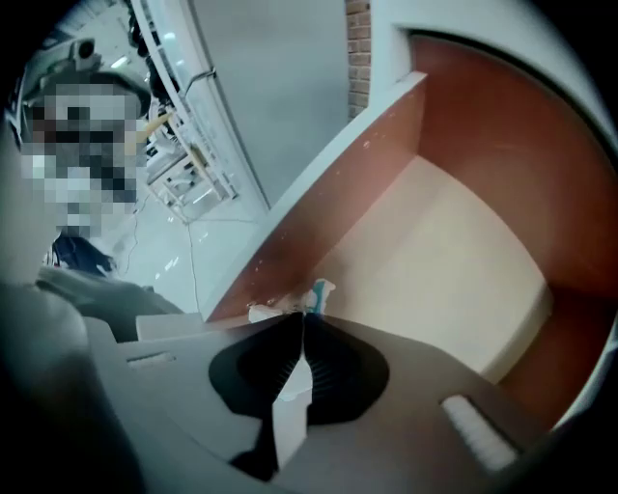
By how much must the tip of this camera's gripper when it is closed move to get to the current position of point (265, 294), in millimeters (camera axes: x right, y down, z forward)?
(-37, 1, 41)

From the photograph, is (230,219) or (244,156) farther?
(230,219)

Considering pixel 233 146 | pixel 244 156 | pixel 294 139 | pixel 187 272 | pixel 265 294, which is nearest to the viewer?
pixel 265 294

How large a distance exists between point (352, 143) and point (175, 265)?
1.168m

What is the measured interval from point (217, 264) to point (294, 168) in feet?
2.131

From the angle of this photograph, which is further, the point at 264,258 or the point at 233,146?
the point at 233,146

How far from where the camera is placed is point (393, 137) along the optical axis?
0.291 feet

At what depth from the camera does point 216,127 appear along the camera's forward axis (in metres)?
0.296

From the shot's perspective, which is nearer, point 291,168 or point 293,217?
point 293,217

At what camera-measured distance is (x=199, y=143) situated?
2.045 feet

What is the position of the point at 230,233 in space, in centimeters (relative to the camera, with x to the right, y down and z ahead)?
(-46.6, -6.1, 83.8)

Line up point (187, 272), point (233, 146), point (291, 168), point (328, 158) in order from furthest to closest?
point (187, 272)
point (291, 168)
point (233, 146)
point (328, 158)

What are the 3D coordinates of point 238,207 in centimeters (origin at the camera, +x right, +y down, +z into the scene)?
(-46.8, -24.8, 93.5)

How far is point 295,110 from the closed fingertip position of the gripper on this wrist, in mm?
570

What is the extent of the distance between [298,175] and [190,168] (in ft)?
4.991

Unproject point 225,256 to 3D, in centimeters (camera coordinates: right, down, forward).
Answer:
(-45.8, 7.0, 76.7)

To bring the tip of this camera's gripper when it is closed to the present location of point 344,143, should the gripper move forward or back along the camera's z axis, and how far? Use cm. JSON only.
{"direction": "back", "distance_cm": 3.4}

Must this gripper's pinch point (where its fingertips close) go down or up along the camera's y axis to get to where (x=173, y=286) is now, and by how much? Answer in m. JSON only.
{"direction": "down", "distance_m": 0.214}

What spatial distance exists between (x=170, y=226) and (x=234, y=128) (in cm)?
117.8

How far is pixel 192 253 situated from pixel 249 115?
87.6cm

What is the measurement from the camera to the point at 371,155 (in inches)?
3.57

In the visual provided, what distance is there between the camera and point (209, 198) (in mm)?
1059

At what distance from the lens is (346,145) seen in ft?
0.237

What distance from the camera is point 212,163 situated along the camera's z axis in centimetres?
76.3

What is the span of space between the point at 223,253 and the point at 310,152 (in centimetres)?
69.7

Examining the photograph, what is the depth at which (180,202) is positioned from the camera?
105.1 centimetres

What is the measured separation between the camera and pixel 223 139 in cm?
33.1
